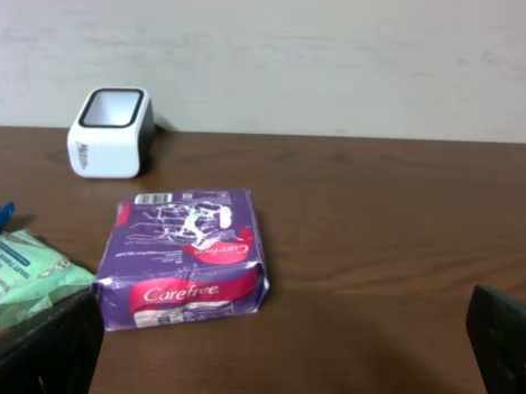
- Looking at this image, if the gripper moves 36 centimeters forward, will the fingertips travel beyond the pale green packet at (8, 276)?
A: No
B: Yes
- B
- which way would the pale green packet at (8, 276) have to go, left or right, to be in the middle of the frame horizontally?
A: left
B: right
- B
